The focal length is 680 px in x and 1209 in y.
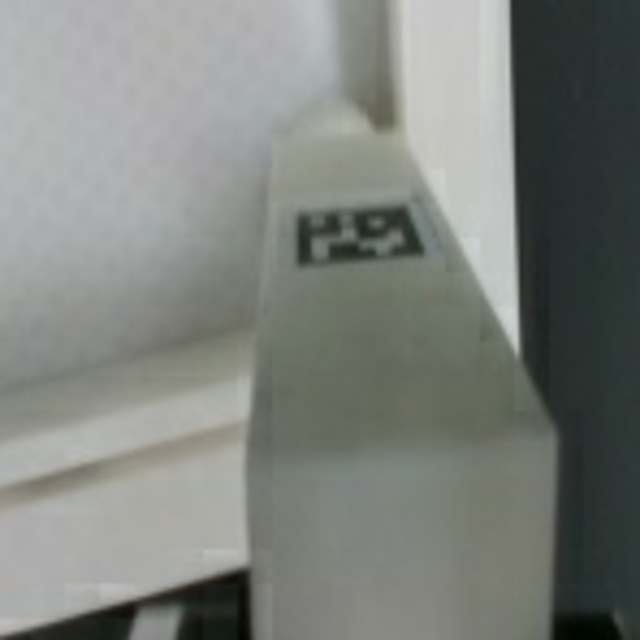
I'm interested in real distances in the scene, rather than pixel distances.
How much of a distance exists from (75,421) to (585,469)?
0.15m

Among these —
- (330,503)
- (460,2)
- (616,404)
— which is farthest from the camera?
(616,404)

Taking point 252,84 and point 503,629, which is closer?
point 503,629

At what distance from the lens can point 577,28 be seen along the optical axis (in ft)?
0.64

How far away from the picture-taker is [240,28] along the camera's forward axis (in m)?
0.19

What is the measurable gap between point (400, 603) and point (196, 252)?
13.8 cm

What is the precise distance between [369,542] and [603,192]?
0.525 ft

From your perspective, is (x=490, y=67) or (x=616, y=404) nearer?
(x=490, y=67)

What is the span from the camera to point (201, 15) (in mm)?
190

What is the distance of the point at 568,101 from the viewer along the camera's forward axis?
19.9cm

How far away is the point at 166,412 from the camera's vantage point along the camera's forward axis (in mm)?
183

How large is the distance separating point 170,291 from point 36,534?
5.1 cm

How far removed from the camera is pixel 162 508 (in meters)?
0.19

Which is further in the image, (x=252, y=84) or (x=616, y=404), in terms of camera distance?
(x=616, y=404)

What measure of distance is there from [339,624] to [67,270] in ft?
0.49

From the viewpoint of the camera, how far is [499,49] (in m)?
0.17

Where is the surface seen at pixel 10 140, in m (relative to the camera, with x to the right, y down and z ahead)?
(-0.086, -0.028, 0.194)

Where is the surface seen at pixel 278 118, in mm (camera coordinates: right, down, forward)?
(-12, -32, 195)

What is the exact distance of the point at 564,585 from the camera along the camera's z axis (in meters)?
0.23

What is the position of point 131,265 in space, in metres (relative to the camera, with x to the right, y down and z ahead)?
(-0.054, -0.009, 0.200)

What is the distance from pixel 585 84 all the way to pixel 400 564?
0.15 meters

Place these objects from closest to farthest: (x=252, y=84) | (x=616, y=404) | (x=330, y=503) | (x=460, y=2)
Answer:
(x=330, y=503)
(x=460, y=2)
(x=252, y=84)
(x=616, y=404)

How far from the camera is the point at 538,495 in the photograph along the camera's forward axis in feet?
0.23
